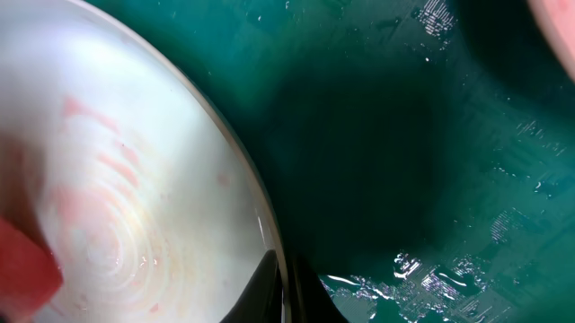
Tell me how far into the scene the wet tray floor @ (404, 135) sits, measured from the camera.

~8.0 centimetres

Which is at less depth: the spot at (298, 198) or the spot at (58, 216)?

The spot at (298, 198)

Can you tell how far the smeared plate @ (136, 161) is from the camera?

~10.3 centimetres

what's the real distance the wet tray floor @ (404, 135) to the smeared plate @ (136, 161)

~8.9 centimetres

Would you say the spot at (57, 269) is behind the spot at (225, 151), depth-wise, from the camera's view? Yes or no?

Yes

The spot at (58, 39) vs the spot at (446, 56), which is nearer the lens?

The spot at (446, 56)

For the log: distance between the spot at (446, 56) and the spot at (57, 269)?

~16.9 centimetres

